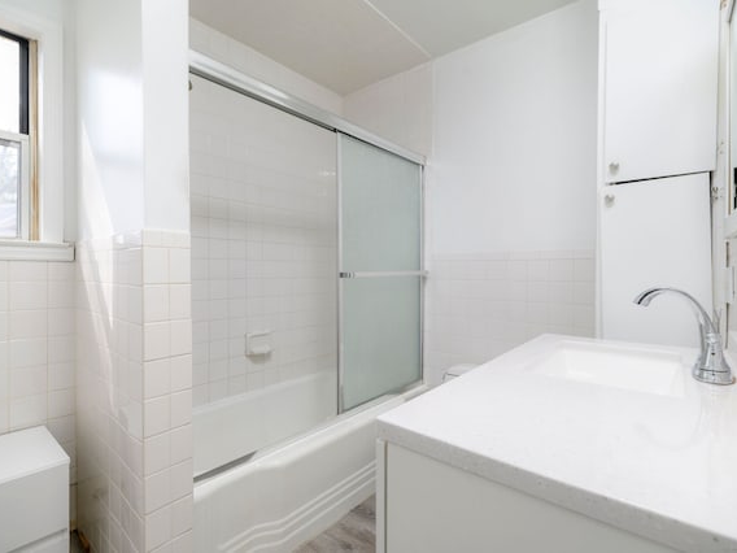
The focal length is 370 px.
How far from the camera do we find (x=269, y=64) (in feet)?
7.69

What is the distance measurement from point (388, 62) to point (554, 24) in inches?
39.2

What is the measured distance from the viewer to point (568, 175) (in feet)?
6.32

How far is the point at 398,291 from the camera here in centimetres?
232

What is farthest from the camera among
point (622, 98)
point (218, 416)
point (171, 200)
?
point (218, 416)

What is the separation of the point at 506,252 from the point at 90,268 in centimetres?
197

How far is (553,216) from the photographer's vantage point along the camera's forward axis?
6.48 feet

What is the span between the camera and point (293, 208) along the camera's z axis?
2.44 meters

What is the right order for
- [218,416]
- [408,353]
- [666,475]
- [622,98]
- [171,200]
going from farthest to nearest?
1. [408,353]
2. [218,416]
3. [622,98]
4. [171,200]
5. [666,475]

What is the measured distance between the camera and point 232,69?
1302 mm

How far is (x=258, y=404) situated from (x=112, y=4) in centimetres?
191

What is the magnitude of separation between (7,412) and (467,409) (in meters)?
1.61

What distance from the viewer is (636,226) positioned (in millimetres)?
1401

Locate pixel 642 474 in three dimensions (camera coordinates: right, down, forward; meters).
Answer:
(0.34, 0.24, 0.44)

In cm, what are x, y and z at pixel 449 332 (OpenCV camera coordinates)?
(53, 36, 236)

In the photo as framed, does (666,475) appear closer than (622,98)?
Yes

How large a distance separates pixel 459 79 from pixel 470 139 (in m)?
0.39

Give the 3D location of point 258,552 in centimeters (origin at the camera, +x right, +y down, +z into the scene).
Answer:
(-37, 94, 127)

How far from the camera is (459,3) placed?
189 centimetres

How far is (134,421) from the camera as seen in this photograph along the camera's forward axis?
1040mm

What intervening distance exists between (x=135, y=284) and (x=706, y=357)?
144cm

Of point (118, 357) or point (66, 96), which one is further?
point (66, 96)

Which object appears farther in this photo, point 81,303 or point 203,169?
point 203,169
